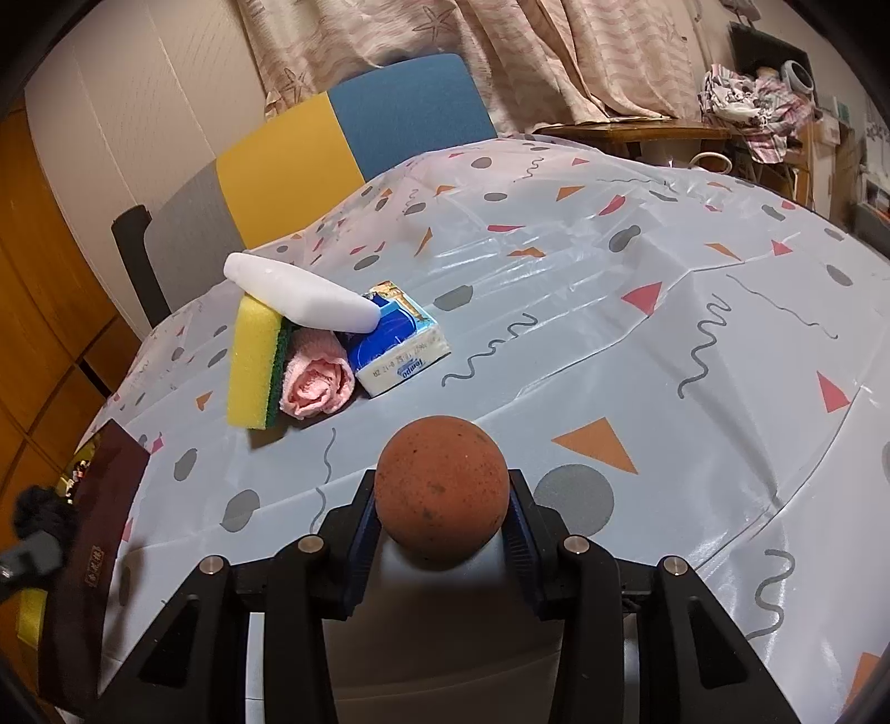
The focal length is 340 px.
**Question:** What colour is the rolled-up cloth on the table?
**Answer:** The rolled-up cloth is pink.

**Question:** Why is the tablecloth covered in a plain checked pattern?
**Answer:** It isn't; it has scattered shapes and squiggles.

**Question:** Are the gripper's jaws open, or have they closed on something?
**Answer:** Closed on a ball.

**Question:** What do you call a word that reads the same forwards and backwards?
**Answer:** A word that reads the same both ways is called a palindrome.

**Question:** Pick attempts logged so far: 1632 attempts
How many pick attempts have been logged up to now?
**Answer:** So far, 1632 pick attempts have been logged.

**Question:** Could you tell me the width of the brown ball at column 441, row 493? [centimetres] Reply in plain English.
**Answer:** That'd be about 4.2cm.

